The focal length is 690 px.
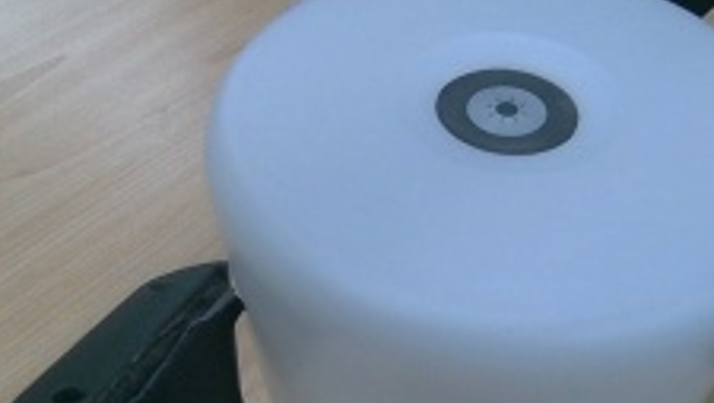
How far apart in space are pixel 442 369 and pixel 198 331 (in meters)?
0.032

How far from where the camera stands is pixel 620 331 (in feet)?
0.197

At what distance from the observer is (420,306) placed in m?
0.062

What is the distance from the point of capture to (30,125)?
28.8 cm

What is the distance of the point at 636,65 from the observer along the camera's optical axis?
8.5cm

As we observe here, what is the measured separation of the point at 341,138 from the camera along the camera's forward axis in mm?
77

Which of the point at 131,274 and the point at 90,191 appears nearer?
the point at 131,274

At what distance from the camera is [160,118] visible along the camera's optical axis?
28.7 centimetres

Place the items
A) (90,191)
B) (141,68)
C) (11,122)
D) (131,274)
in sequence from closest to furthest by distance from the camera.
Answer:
1. (131,274)
2. (90,191)
3. (11,122)
4. (141,68)

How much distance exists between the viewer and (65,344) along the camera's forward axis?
215 mm

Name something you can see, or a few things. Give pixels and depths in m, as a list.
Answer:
- white container (502, 322): 0.060 m

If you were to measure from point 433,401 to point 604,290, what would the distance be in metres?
0.020

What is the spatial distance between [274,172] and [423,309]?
0.023 meters

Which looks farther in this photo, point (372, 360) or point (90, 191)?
point (90, 191)

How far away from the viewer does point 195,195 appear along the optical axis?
257 mm

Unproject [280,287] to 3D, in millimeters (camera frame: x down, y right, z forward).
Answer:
(9, -7, 70)

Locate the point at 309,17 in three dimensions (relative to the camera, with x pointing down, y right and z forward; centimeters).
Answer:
(-2.4, -0.6, 9.4)
